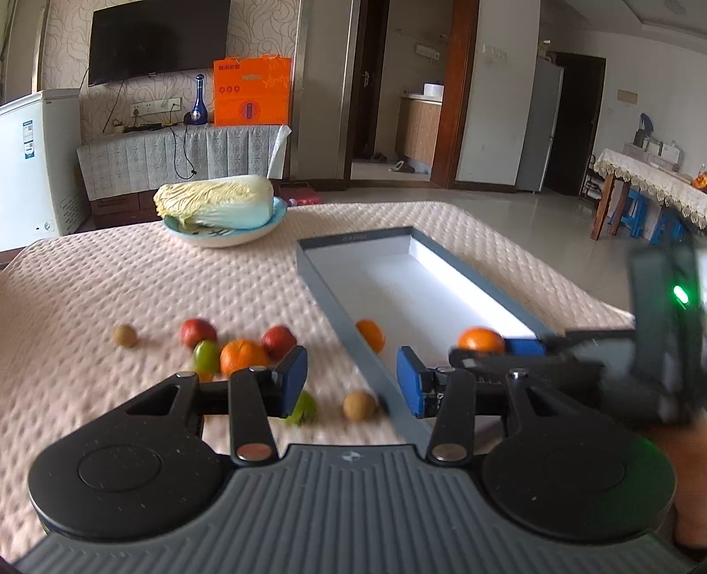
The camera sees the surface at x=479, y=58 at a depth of 7 ft.
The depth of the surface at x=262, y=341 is 1 ft.
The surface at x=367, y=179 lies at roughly 9 ft from the camera.
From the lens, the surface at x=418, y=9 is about 9 ft away.
